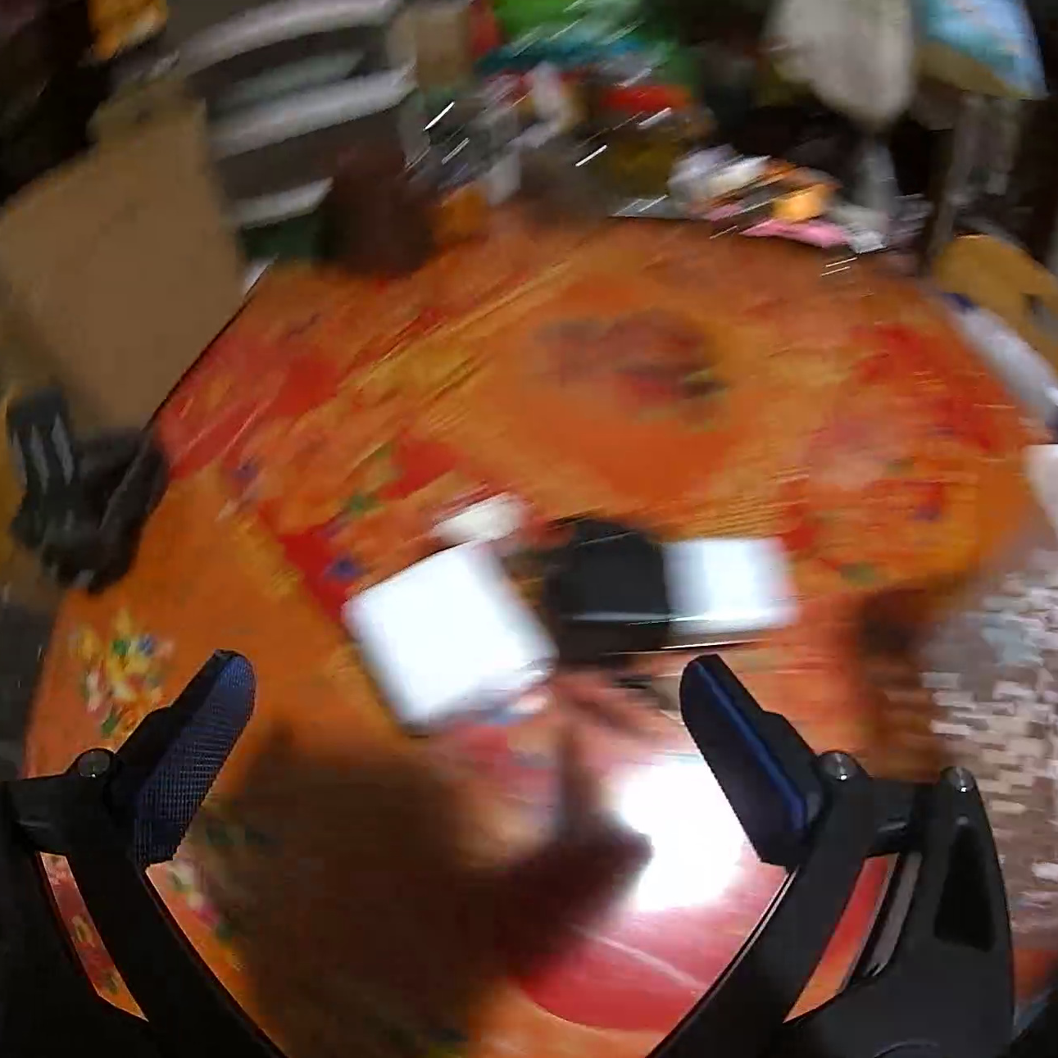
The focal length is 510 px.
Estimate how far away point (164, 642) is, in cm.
22.0
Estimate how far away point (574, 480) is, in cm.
25.6
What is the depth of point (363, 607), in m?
0.186
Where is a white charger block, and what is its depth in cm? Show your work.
Location: (447, 634)
Edge pixels: (375, 678), (521, 600)
Apparent span = √((521 - 375)² + (678 - 600)²) = 166 px
True span ≈ 6.0 cm
Depth = focal length · true span / apparent span = 510 · 6.0 / 166 = 18.4 cm
